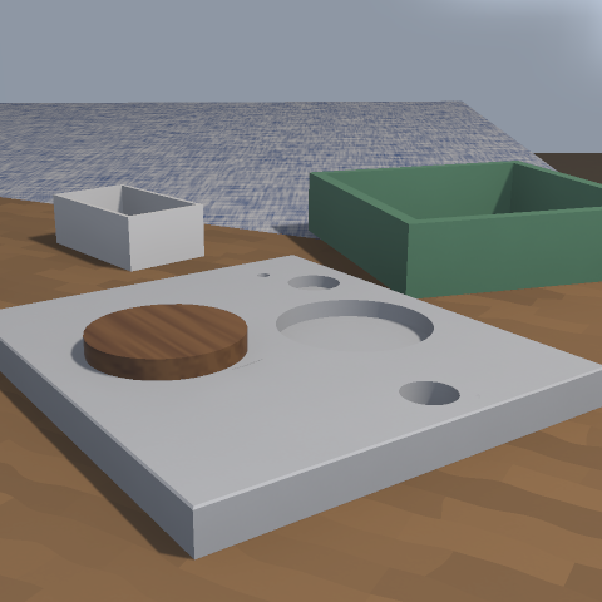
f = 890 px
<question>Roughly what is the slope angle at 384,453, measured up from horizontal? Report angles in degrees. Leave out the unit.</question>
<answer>90</answer>
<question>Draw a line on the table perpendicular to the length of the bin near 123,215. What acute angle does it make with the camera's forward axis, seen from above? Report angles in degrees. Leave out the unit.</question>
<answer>48</answer>
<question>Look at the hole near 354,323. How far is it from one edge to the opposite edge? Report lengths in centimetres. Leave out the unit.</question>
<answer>5</answer>
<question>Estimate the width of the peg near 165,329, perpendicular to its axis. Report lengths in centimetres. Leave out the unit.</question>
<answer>5</answer>
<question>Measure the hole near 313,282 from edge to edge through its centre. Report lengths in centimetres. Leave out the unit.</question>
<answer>2</answer>
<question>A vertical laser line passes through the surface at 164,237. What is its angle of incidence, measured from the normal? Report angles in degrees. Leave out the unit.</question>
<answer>90</answer>
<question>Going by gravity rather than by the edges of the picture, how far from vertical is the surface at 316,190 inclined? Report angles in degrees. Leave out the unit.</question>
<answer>0</answer>
